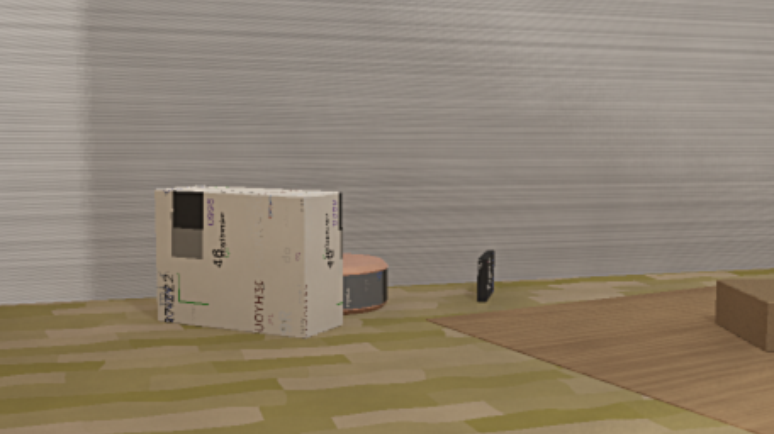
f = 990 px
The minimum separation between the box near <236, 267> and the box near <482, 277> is 5.2 inches.
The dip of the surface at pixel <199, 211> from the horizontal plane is 90 degrees.
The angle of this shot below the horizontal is 6 degrees.
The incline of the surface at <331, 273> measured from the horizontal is 90 degrees.
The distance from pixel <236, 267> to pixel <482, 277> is 8.0 inches.
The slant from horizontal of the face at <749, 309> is 90 degrees.
